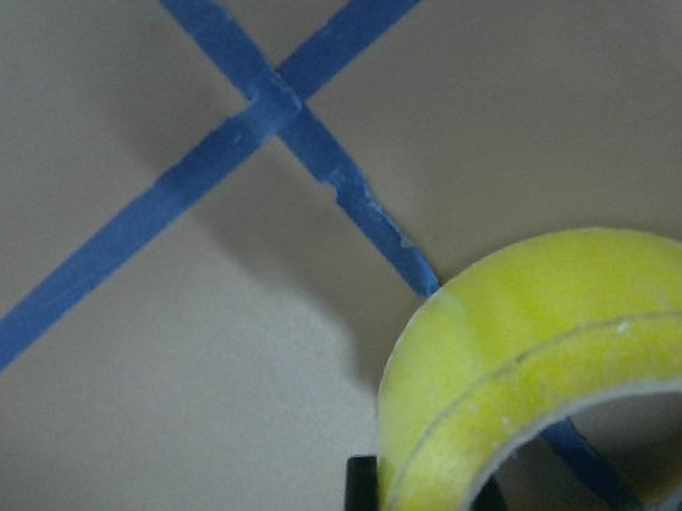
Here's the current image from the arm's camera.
How far does the spot at column 410, row 400 lie from the point of view of this shot, in millimeters? Answer in a sentence.
Relative to the camera, the spot at column 410, row 400 sits at a depth of 136 millimetres.
Please estimate how far the spot at column 410, row 400 lies from the spot at column 596, row 182. In millimeters, please. Answer in a sentence.
The Euclidean distance from the spot at column 410, row 400 to the spot at column 596, row 182 measures 72 millimetres.
Please tell me the depth of the spot at column 596, row 182 as seen from the camera. In millimeters, please. Answer in a sentence.
The spot at column 596, row 182 appears at a camera distance of 156 millimetres.
whether the spot at column 457, row 462 is farther from the viewer than the spot at column 139, row 346
no
Is the spot at column 653, row 192 in excess of 400 millimetres from the lens?
no
How far is the spot at column 664, row 434 from me, looking through this camera, in millimeters? Answer in a sentence.
The spot at column 664, row 434 lies at roughly 182 millimetres from the camera.
How far does the spot at column 190, row 320 lie from the point of view of this shot, in millimeters? Answer in a sentence.
From the viewpoint of this photo, the spot at column 190, row 320 is 172 millimetres away.
